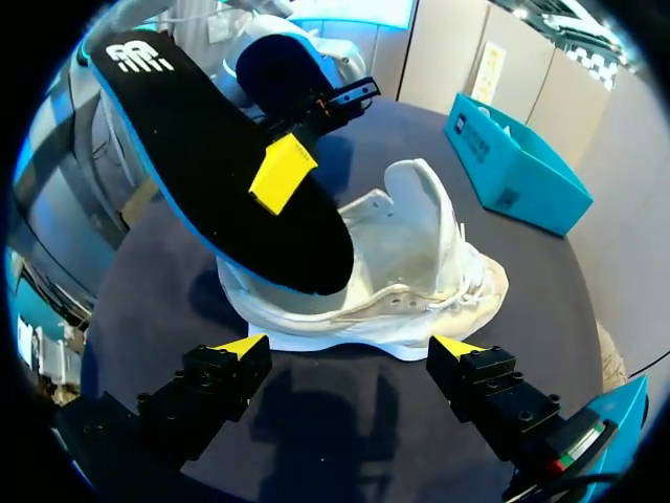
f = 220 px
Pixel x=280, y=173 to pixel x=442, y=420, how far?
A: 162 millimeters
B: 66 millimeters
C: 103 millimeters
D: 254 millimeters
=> D
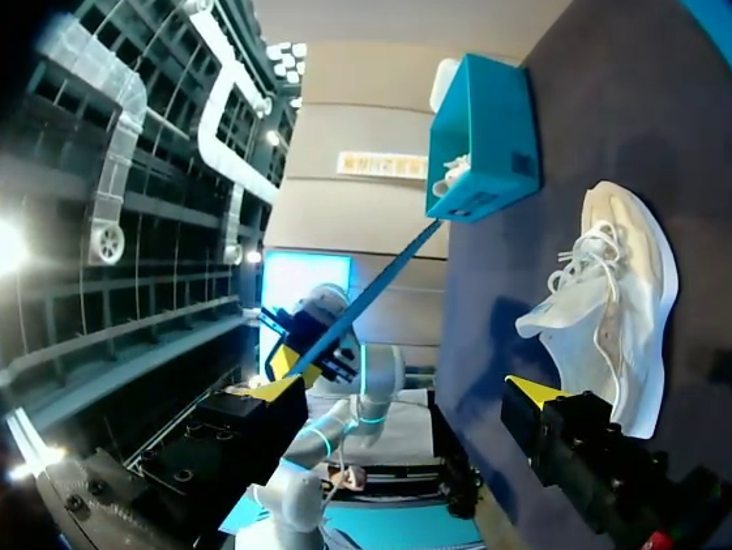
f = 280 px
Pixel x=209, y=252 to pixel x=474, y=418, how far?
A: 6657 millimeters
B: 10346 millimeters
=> A
